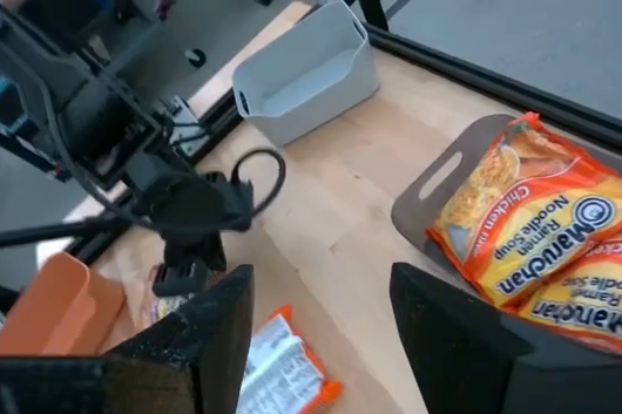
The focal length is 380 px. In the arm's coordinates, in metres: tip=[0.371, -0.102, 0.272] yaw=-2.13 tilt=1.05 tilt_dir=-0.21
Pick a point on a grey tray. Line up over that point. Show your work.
Grey tray: pixel (435, 199)
Where the gripper would land: (471, 402)
Error right in the picture ≈ 0.018 m (measured parallel to the ground, though from here the point appears left of the landing spot)
Error up in the picture ≈ 0.168 m
Picture right, in the arm's axes = (cos(yaw), sin(yaw)) = (cos(-2.13), sin(-2.13)) = (-0.531, -0.848)
Picture up, in the arm's axes = (-sin(yaw), cos(yaw)) = (0.848, -0.531)
Move = error right * picture right + error up * picture up = 0.018 * (-0.531, -0.848) + 0.168 * (0.848, -0.531) = (0.133, -0.104) m
Goal = tip + move = (0.371, -0.102) + (0.133, -0.104) = (0.504, -0.206) m
Distance to move = sqrt(0.133^2 + (-0.104)^2) = 0.169 m
Already lined up (within 0.02 m)? 0.169 >= 0.02, so no
